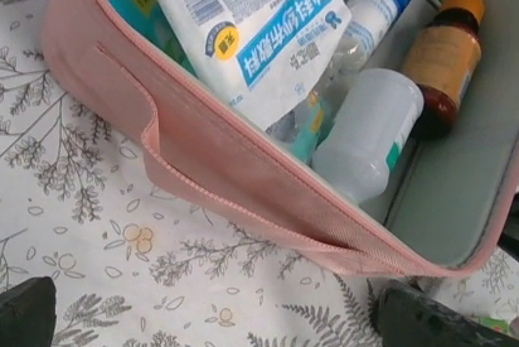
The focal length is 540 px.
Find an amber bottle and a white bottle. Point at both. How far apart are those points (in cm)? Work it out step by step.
Amber bottle: at (446, 59), depth ≈ 33.7 cm
White bottle: at (370, 135), depth ≈ 30.2 cm
Offset in the image plane ≈ 7.8 cm
Depth offset = 33.7 - 30.2 = 3.5 cm
Distance = √(offset in the image plane² + depth offset²) = √(7.8² + 3.5²) = 8.5 cm
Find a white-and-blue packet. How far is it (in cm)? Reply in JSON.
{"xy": [239, 4], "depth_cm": 26.0}
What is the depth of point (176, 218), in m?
0.298
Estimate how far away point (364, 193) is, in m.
0.306
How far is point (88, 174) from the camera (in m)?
0.277
